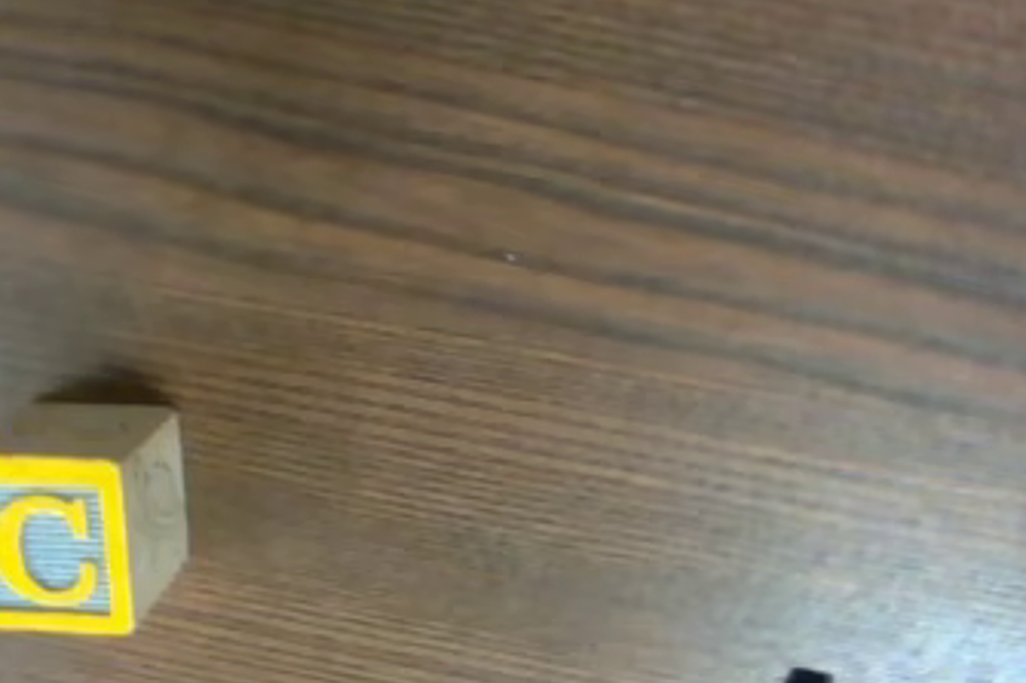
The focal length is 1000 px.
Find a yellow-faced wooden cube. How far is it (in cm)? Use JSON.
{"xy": [68, 491], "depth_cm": 15.2}
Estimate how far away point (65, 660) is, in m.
0.197
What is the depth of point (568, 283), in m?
0.164
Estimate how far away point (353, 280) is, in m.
0.168
